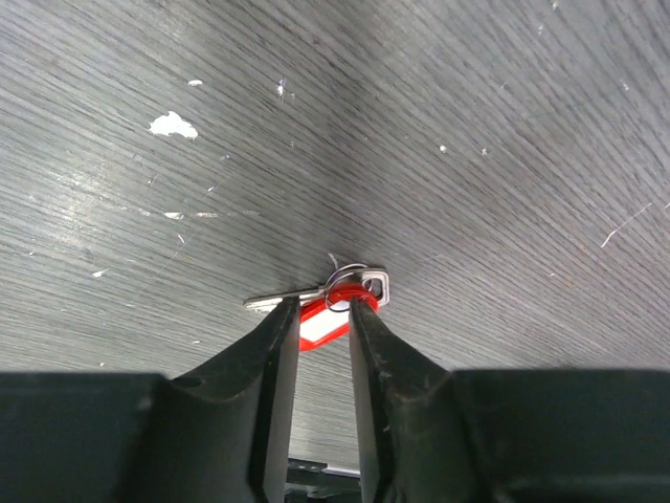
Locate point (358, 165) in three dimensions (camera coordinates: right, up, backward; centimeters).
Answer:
(0.8, 2.4, -10.9)

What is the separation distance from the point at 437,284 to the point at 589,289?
0.07m

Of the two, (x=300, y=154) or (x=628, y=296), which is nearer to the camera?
(x=300, y=154)

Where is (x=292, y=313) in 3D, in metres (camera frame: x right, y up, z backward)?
(-0.011, -0.017, -0.125)

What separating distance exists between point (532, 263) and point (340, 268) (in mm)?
70

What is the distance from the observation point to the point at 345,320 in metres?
0.16

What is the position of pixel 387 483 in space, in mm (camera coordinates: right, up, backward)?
(10, -38, -68)

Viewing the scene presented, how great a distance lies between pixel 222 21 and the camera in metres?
0.08

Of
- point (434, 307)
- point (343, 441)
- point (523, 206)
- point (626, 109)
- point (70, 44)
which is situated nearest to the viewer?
point (70, 44)

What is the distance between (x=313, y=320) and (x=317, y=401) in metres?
0.09

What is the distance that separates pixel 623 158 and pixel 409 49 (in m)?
0.07

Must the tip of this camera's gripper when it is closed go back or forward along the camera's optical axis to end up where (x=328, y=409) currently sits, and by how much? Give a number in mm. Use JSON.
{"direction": "forward", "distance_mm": 79}

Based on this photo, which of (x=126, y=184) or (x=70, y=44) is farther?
(x=126, y=184)

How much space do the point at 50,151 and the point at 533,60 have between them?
0.12 m

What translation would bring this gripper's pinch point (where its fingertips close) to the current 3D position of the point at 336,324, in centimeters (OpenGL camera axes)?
(0.5, -0.8, -0.9)

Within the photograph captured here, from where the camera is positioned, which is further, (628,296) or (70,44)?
(628,296)

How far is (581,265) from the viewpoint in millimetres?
151

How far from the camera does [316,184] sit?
0.11m

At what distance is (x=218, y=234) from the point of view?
4.83 inches

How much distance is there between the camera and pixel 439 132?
104 millimetres

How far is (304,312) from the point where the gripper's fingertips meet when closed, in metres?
0.008

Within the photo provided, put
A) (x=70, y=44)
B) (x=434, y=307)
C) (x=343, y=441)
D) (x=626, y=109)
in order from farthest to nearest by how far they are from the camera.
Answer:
(x=343, y=441) > (x=434, y=307) > (x=626, y=109) > (x=70, y=44)

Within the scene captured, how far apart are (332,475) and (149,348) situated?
0.734ft

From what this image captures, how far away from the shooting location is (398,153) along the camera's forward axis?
108 mm

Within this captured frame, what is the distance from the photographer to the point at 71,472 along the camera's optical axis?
0.099 ft

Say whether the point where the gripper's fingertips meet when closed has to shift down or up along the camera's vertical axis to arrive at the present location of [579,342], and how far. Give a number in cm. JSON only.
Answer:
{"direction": "down", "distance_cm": 2.4}

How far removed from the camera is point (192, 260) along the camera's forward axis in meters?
0.13
